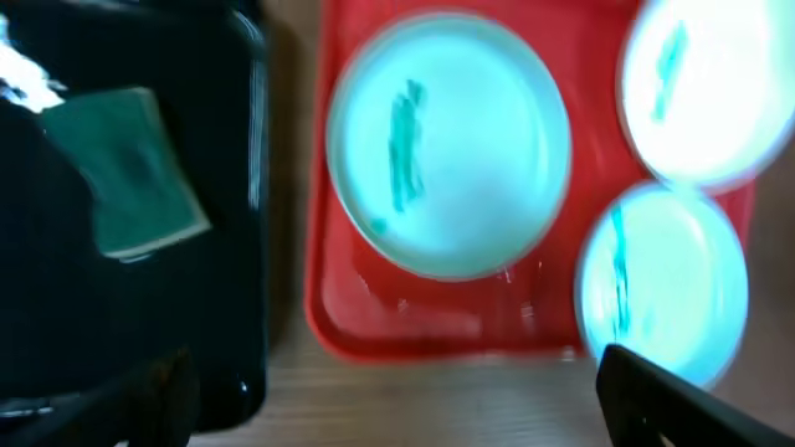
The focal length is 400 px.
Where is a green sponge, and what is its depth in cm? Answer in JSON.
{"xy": [126, 175], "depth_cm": 22.6}
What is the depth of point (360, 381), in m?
0.305
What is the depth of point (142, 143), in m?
0.228
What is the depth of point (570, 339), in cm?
35.4
